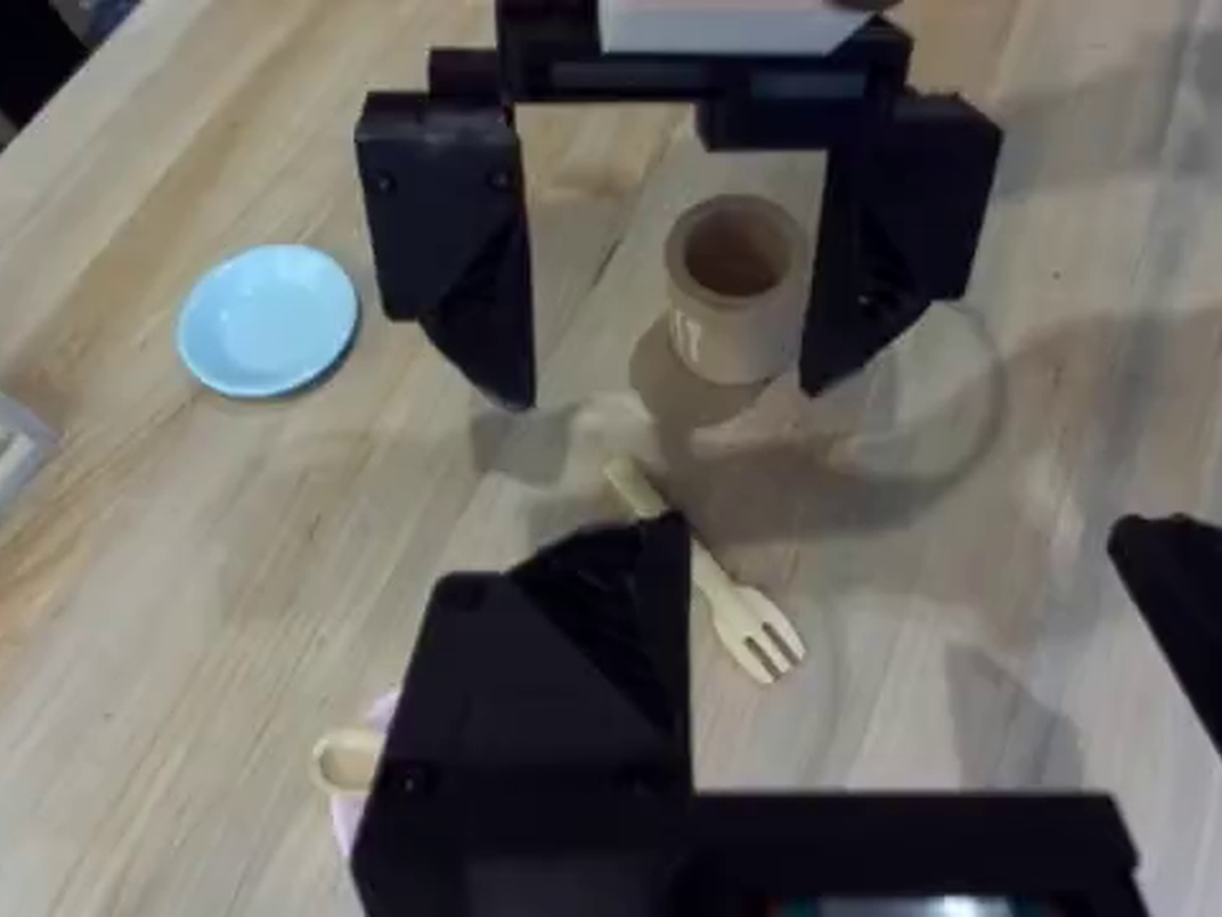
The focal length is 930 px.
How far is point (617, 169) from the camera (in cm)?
46.0
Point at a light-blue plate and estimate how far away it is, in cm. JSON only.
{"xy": [273, 314], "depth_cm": 42.3}
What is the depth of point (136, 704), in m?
0.354
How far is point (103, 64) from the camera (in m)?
0.498
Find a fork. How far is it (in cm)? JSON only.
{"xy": [754, 627], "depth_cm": 36.1}
